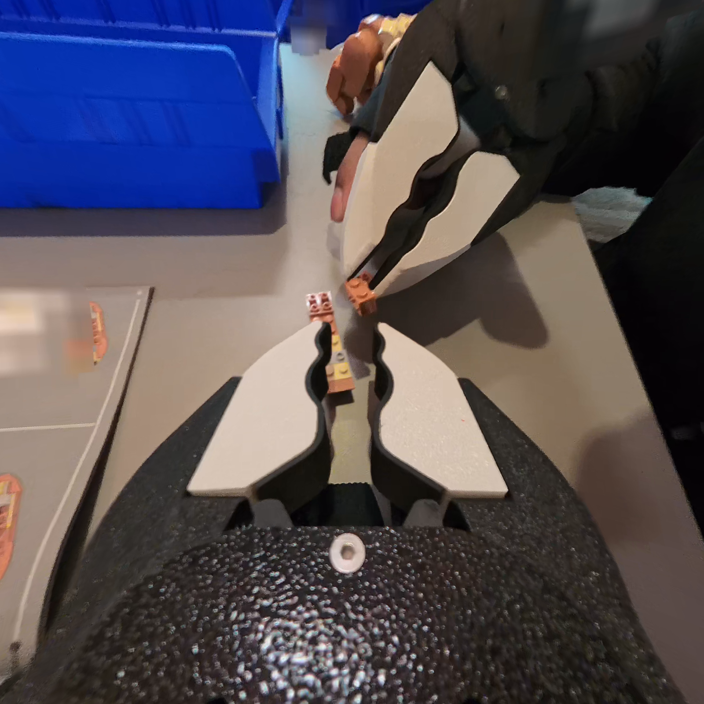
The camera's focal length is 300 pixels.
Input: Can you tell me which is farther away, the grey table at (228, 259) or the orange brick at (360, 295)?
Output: The grey table.
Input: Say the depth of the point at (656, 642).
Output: ~13.3 cm.
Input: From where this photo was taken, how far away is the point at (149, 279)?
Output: ~20.5 cm.
